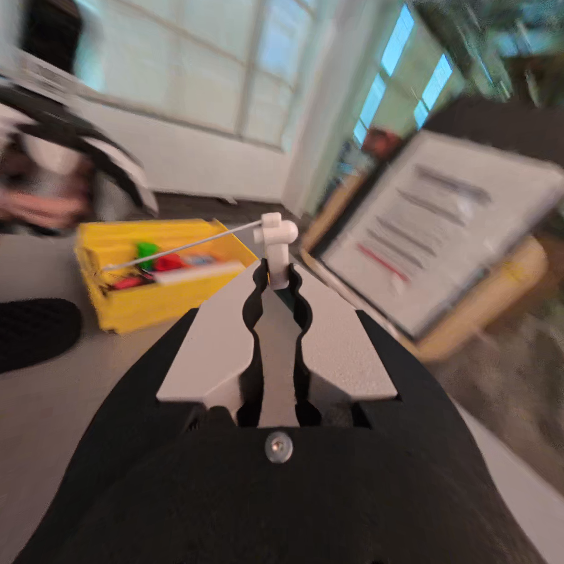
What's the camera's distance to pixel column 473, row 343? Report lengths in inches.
About 82.1 inches
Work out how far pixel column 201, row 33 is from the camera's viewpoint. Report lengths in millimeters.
About 2165 millimeters
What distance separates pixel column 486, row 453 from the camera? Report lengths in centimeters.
About 41.7 centimeters
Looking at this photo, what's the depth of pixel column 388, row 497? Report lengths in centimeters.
About 4.3 centimeters
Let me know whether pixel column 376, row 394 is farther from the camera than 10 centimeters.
No
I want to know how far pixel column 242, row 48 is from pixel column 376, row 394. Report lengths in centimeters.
About 338.3 centimeters
